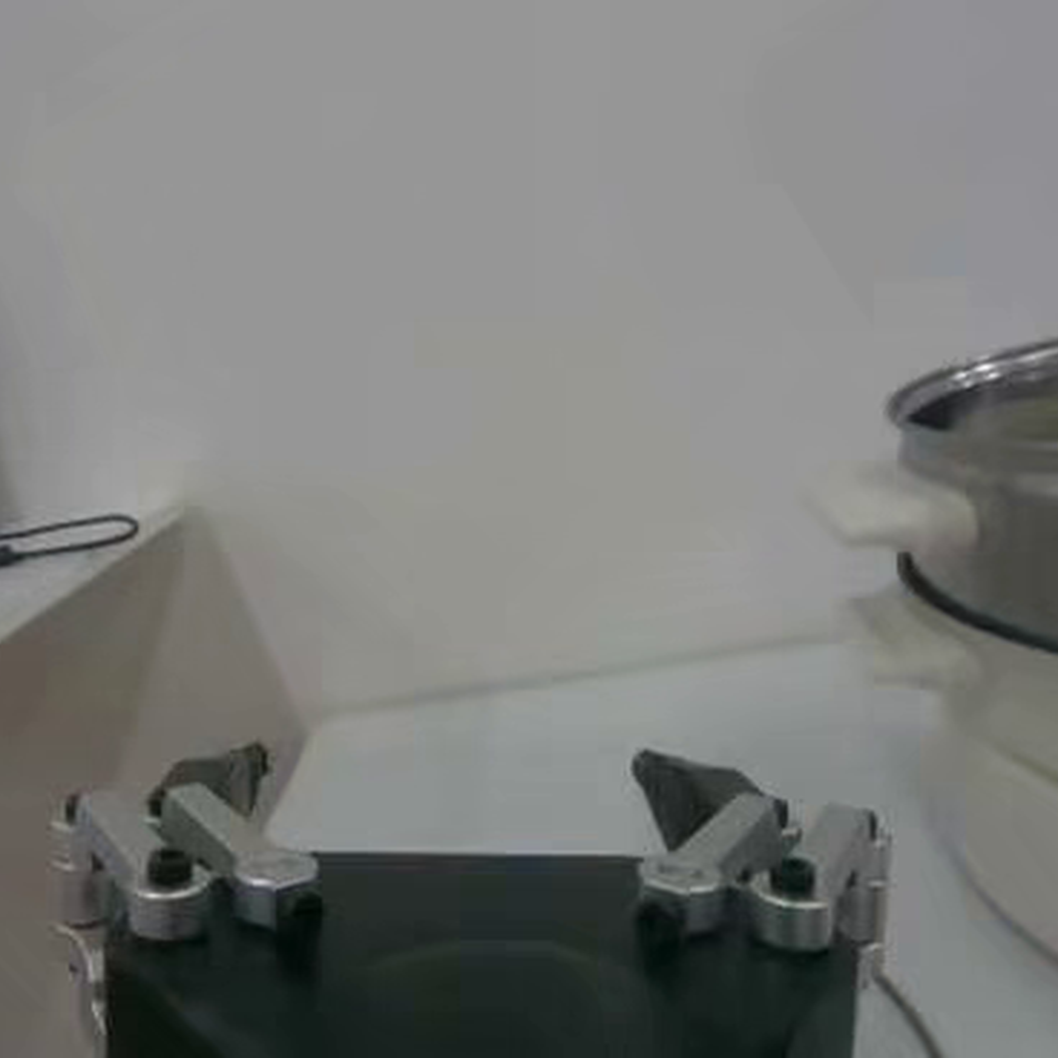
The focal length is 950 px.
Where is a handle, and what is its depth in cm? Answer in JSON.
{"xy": [884, 507], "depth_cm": 36.7}
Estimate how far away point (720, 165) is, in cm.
65.4
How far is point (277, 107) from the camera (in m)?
0.680
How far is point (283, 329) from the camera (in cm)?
71.6
